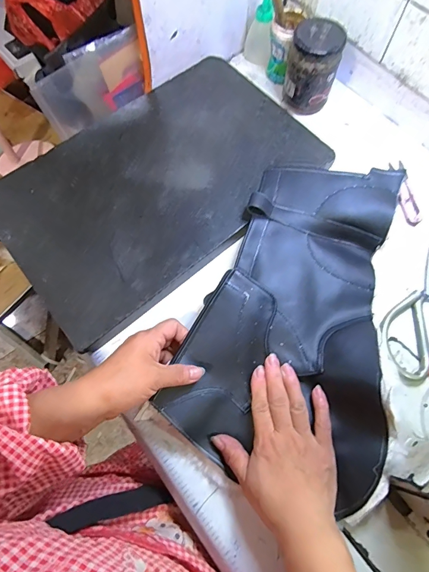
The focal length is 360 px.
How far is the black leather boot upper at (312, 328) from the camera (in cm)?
39.1
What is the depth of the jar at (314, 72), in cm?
48.8
